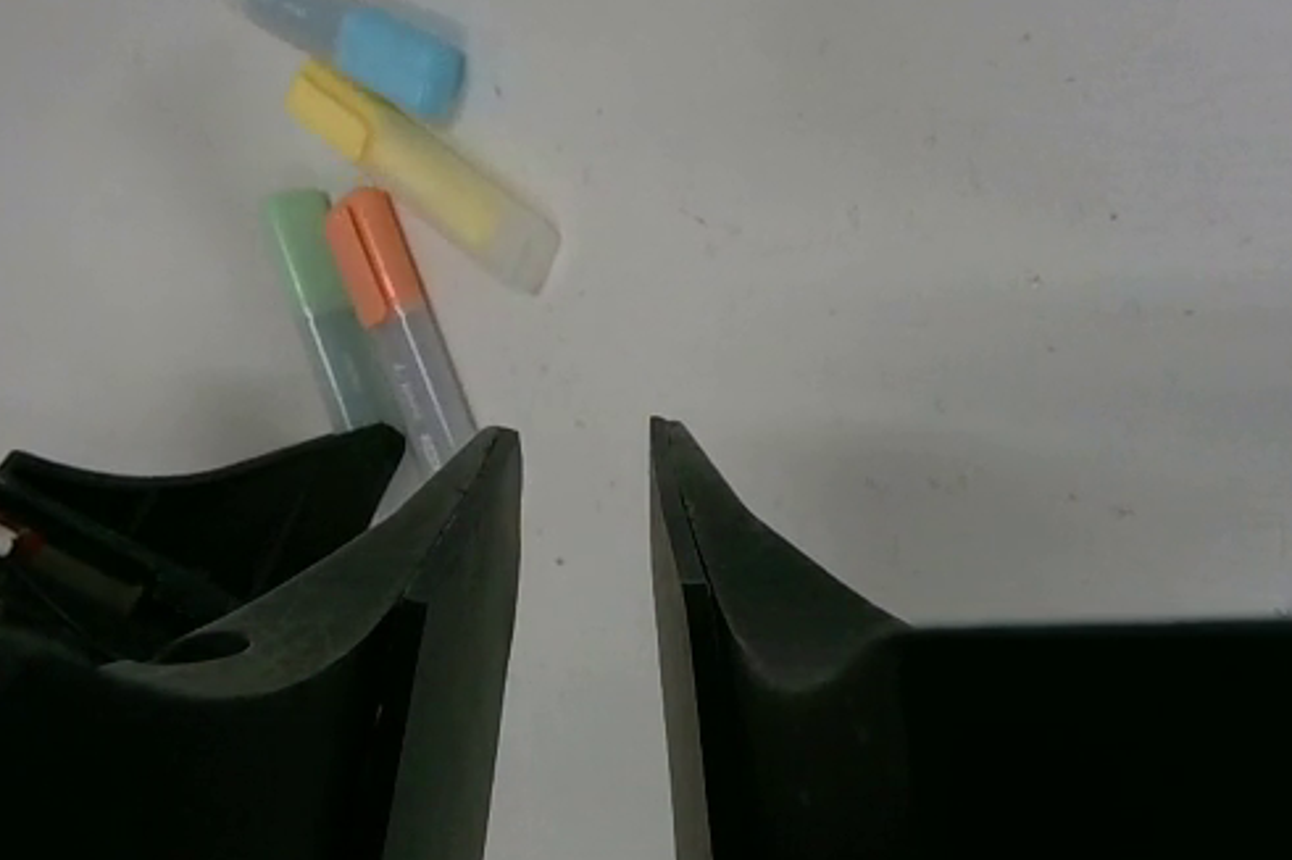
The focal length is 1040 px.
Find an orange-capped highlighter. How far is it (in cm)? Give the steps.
Position in the image: (367, 238)
Edges: (370, 339), (432, 316)
Size in pixels = sqrt((432 - 370)^2 + (339 - 316)^2) = 66 px
Physical size ≈ 2.2 cm
Depth = focal length * physical size / size in pixels = 1040 * 2.2 / 66 = 34.7 cm
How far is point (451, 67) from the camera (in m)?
0.311
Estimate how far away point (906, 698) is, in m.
0.033
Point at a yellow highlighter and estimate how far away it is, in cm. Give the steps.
Position in the image: (396, 151)
Edges: (403, 201), (446, 145)
Size in pixels = sqrt((446 - 403)^2 + (201 - 145)^2) = 71 px
Physical size ≈ 2.2 cm
Depth = focal length * physical size / size in pixels = 1040 * 2.2 / 71 = 32.2 cm
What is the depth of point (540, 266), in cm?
31.0
